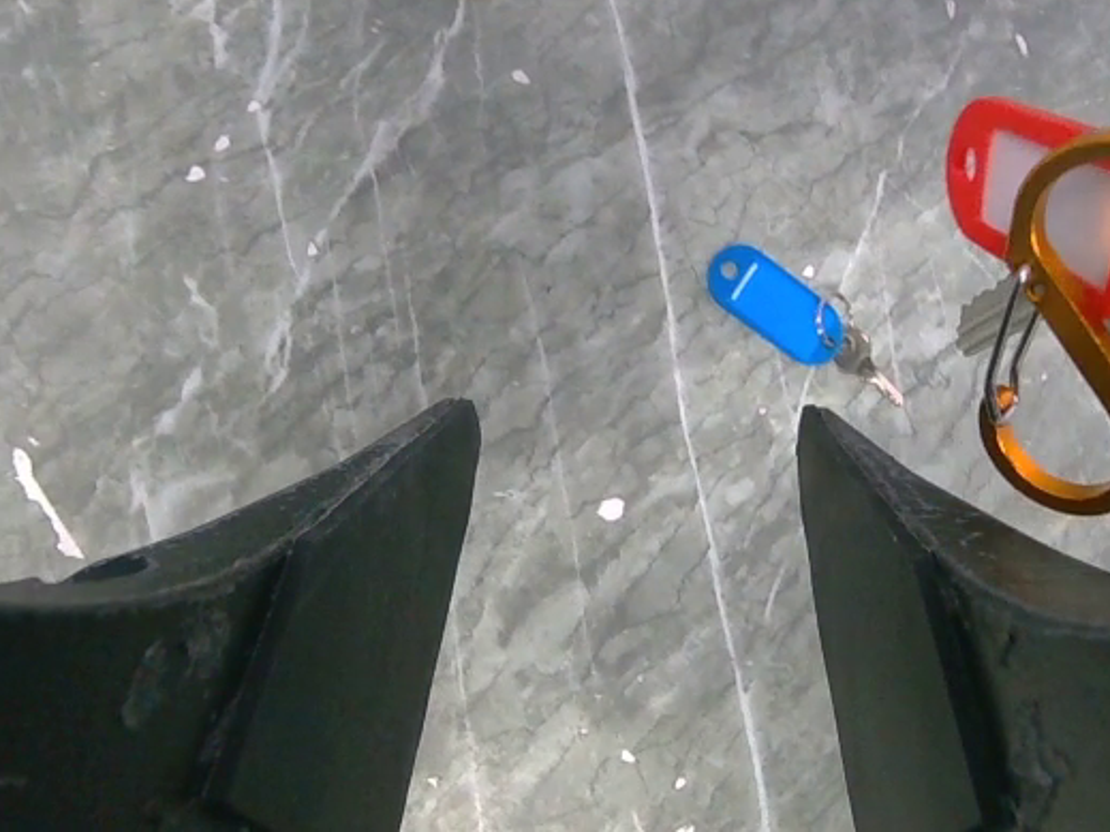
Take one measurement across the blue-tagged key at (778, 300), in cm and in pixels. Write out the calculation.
Actual size ≈ 2.3 cm
Endpoints: (755, 332), (797, 276)
Size in pixels = √((797 - 755)² + (332 - 276)²) = 70 px
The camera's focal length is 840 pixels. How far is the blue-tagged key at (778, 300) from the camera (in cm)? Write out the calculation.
Distance from the camera = focal length × actual size / size in pixels = 840 × 2.3 / 70 = 27.6 cm
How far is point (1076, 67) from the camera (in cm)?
31.8
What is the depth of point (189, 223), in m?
0.220
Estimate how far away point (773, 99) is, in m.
0.276
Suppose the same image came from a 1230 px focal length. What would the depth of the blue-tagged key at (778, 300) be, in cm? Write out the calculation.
Distance from the camera = focal length × actual size / size in pixels = 1230 × 2.3 / 70 = 40.4 cm
